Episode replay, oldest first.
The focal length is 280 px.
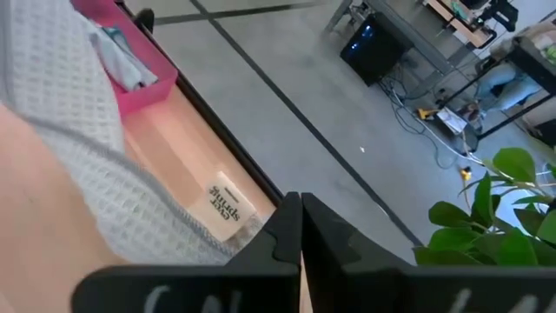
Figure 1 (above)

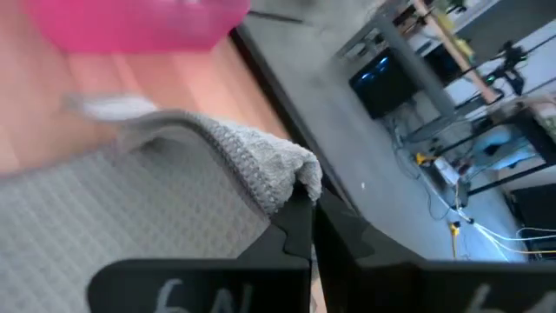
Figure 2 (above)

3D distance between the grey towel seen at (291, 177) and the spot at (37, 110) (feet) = 0.6
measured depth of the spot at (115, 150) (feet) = 0.6
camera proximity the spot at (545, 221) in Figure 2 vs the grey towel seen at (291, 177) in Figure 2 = grey towel seen at (291, 177) in Figure 2
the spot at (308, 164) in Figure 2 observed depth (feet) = 0.3
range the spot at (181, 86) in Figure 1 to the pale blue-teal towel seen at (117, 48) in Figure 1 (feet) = 0.4
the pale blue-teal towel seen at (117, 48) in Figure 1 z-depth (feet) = 1.8
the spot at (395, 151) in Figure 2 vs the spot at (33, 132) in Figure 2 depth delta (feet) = 7.4
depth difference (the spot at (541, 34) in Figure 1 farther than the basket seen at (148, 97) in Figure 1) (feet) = 5.3
